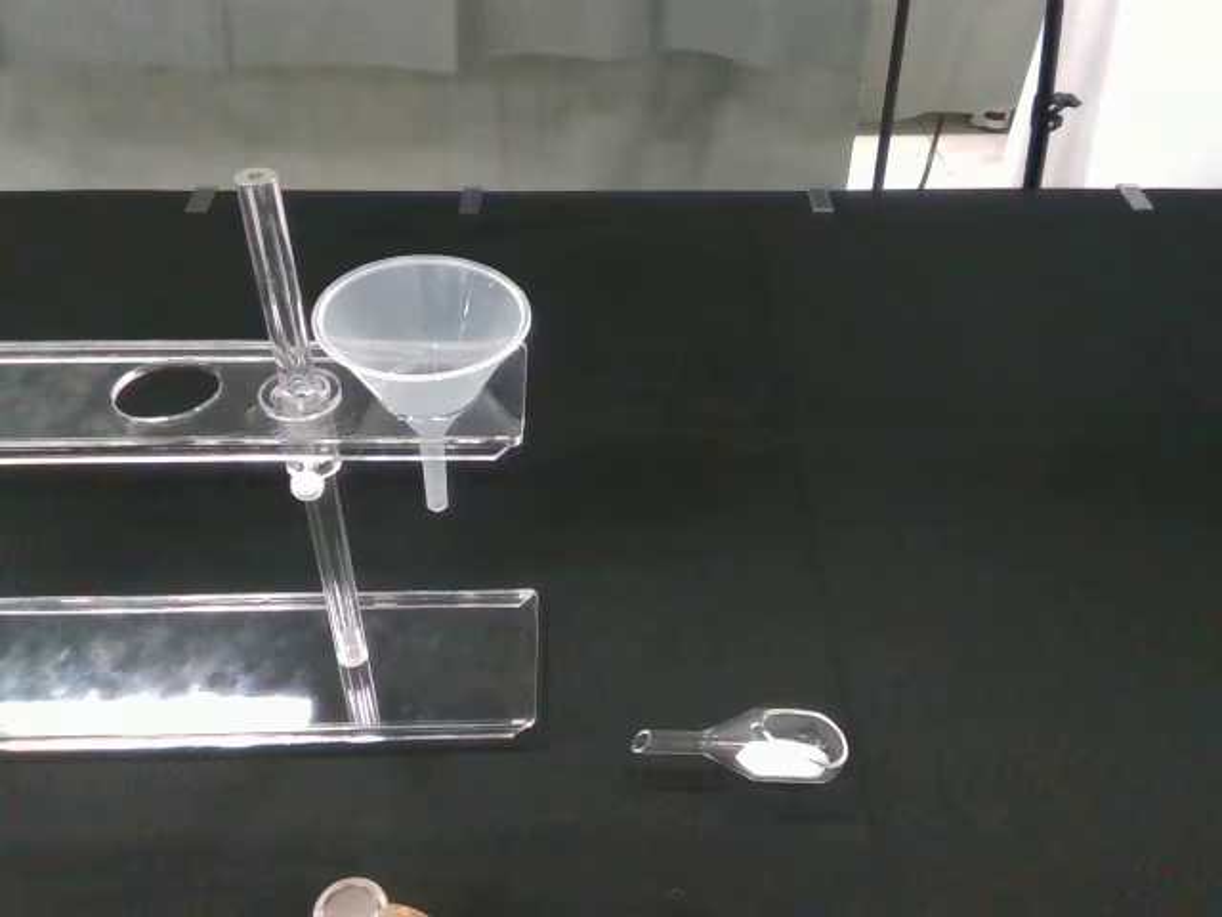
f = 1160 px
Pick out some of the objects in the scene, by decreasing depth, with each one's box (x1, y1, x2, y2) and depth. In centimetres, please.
clear acrylic rack: [0, 168, 538, 753]; 63.3 cm
clear glass scoop: [632, 709, 848, 783]; 58.5 cm
clear glass tube: [304, 478, 369, 667]; 58.1 cm
white plastic funnel: [313, 256, 531, 512]; 51.4 cm
clear glass tube: [235, 168, 313, 395]; 46.1 cm

